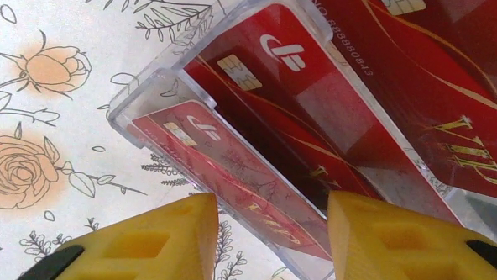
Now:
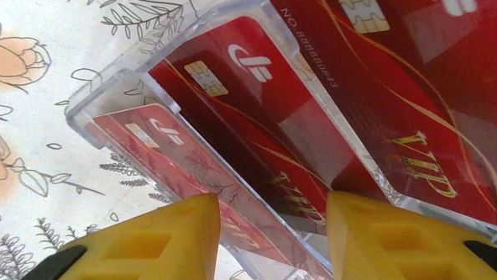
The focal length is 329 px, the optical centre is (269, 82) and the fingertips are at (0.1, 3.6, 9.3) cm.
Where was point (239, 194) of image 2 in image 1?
[276, 192]
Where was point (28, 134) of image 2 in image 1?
[75, 138]
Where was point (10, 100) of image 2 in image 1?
[57, 106]
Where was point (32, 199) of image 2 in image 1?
[81, 200]
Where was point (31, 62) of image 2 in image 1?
[74, 70]
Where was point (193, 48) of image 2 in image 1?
[225, 42]
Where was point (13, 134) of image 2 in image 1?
[61, 138]
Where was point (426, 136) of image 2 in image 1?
[471, 120]
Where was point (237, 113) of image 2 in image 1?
[271, 106]
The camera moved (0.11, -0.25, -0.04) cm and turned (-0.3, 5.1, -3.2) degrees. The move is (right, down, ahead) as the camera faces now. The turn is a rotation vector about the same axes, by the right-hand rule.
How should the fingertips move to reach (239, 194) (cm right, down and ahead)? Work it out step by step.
In image 1: (276, 192)
Lens distortion: small
Corrected for the turn = (276, 192) rotated by (0.3, -5.1, 3.2) degrees = (241, 190)
Disparity in y = 190 - 194 = -4 px, too small to triangulate
Estimated depth ≈ 9.5 cm
Right of the camera = (x - centre x) · depth / focal length = (239 - 269) · 9.5 / 329 = -0.9 cm
Down from the camera = (y - centre y) · depth / focal length = (194 - 82) · 9.5 / 329 = 3.2 cm
Offset = (right, down, depth) - fingertips = (-0.9, 3.2, 9.5) - (0.1, 3.6, 9.3) = (-1.0, -0.4, 0.2) cm
Between the fingers? yes
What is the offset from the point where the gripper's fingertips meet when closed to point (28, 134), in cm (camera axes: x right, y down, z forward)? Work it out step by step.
In image 1: (75, 138)
Lens distortion: small
Corrected for the turn = (75, 138) rotated by (0.3, -5.1, 3.2) degrees = (30, 127)
Disparity in y = 127 - 134 = -7 px, too small to triangulate
Estimated depth ≈ 11.0 cm
Right of the camera ≈ -8.2 cm
Down from the camera ≈ 1.8 cm
Offset = (right, down, depth) - fingertips = (-8.2, 1.8, 11.0) - (0.1, 3.6, 9.3) = (-8.3, -1.8, 1.7) cm
Between the fingers? no
